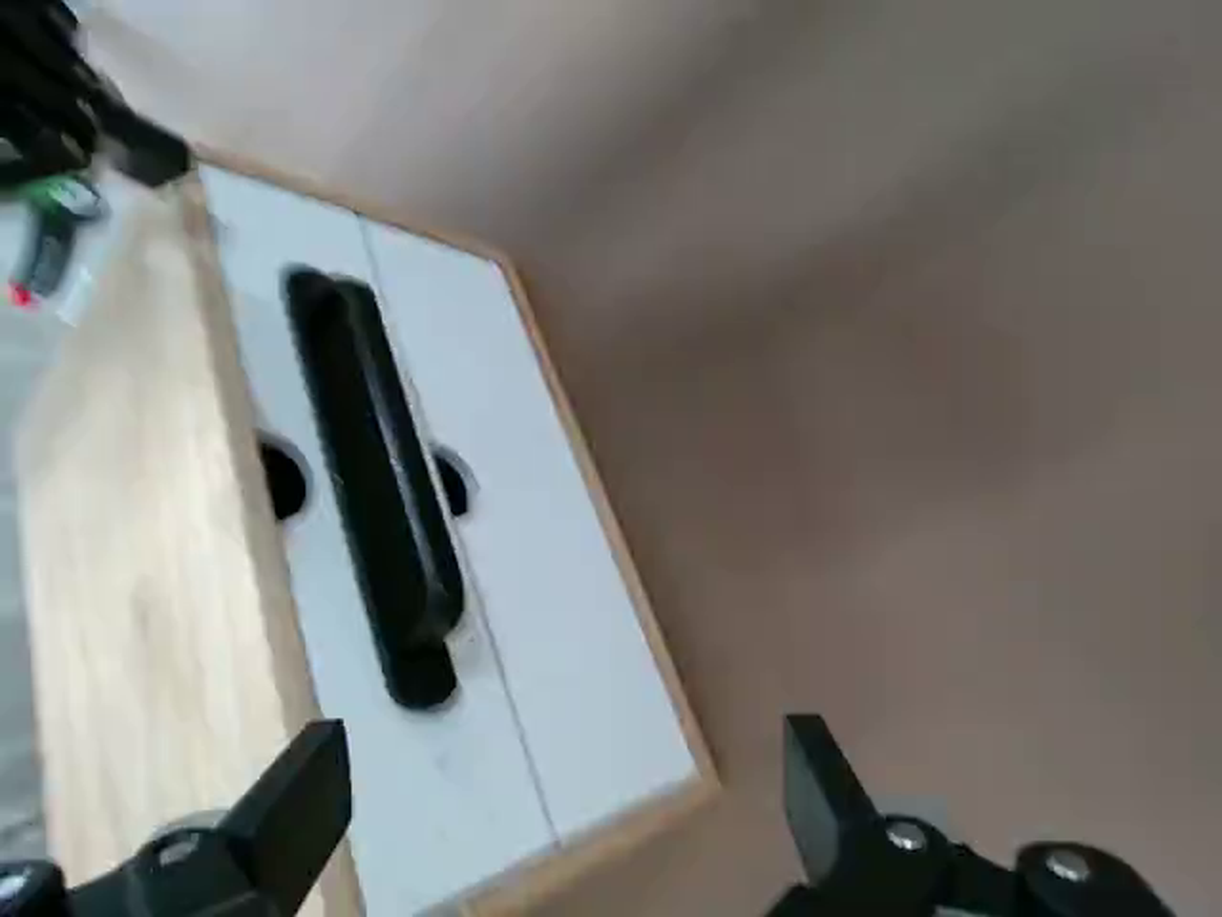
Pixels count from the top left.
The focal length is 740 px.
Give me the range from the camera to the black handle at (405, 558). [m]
roughly 0.275 m

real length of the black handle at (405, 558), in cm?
roughly 18.5 cm

